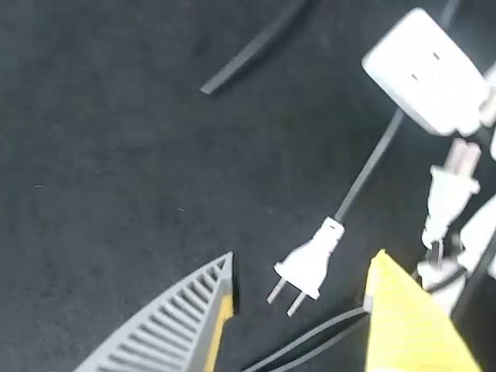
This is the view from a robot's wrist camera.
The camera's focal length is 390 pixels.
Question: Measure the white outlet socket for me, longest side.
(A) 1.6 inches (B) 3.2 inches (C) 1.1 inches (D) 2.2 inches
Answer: D

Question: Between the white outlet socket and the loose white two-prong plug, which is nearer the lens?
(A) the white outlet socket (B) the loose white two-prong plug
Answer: A

